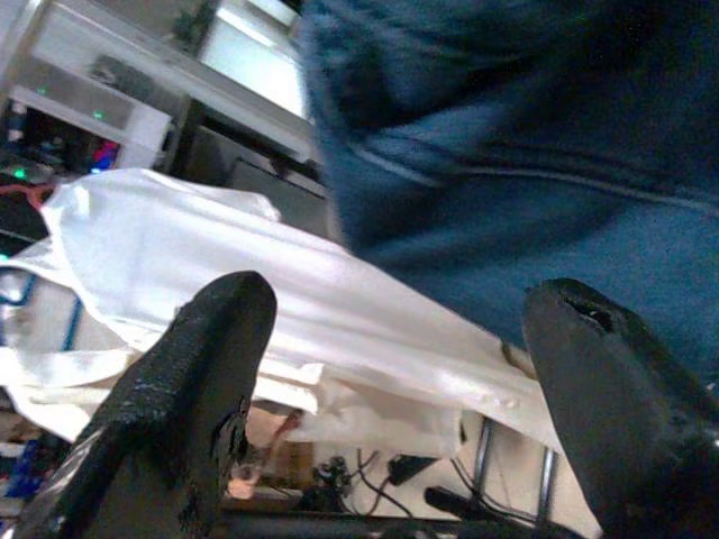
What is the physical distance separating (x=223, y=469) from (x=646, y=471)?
0.062 meters

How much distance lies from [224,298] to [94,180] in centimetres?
56.5

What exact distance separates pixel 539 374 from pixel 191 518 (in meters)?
0.068

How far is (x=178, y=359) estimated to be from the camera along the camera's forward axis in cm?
6.4

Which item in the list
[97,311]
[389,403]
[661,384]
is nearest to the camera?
[661,384]

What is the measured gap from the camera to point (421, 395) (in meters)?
0.637

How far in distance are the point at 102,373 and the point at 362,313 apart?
1.042 feet

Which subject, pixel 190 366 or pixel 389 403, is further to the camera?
pixel 389 403

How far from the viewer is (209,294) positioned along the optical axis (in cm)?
8.8

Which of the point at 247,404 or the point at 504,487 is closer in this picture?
the point at 247,404

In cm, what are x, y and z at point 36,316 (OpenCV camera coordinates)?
(-33.1, 4.7, 45.9)

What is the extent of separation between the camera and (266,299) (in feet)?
0.329

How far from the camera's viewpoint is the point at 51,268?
0.497m

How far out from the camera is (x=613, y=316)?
7.7 centimetres

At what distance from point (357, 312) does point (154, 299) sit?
0.261m

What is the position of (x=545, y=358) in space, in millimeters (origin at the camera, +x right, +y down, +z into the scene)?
(36, 18, 90)

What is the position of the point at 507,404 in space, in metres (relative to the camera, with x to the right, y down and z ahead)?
(0.209, 0.196, 0.658)

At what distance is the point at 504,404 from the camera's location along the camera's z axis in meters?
0.658

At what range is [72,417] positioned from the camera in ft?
1.270

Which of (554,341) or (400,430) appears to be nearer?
(554,341)

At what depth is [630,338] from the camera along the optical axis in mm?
71

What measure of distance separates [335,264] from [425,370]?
207 millimetres

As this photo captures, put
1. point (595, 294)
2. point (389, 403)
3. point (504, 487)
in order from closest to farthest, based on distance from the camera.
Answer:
point (595, 294) < point (389, 403) < point (504, 487)
